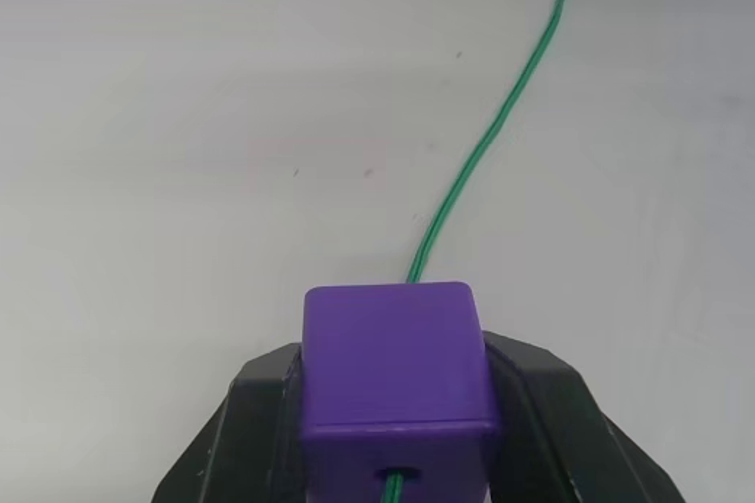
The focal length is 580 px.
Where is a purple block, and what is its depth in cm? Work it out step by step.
Location: (397, 394)
Edges: (303, 404), (494, 397)
Apparent size = sqrt((494 - 303)^2 + (404 - 397)^2) = 191 px
True size: about 2.7 cm
Distance = focal length * true size / apparent size = 580 * 2.7 / 191 = 8.2 cm
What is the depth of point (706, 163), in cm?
13.9
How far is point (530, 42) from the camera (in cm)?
16.8
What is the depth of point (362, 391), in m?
0.083
